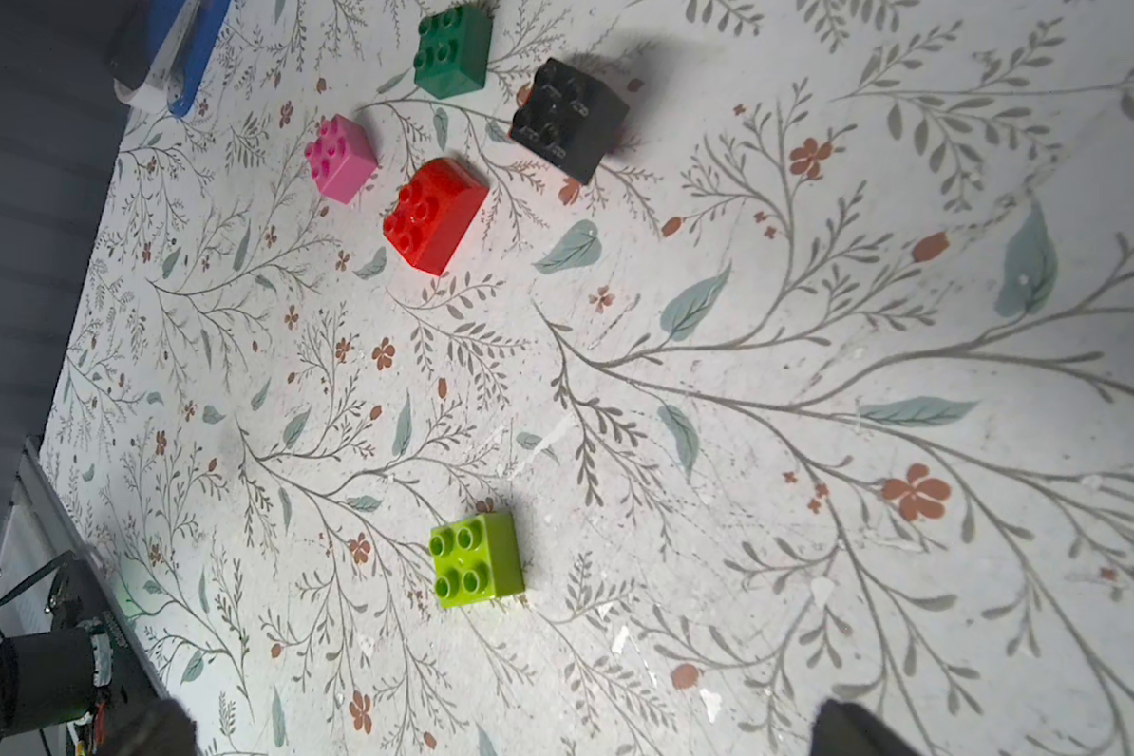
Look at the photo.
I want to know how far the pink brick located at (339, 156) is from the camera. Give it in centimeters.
35.9 cm
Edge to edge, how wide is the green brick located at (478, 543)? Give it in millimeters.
37 mm
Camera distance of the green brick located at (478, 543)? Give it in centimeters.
26.3 cm
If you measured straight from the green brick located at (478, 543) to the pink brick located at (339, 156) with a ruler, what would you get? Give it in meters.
0.220 m
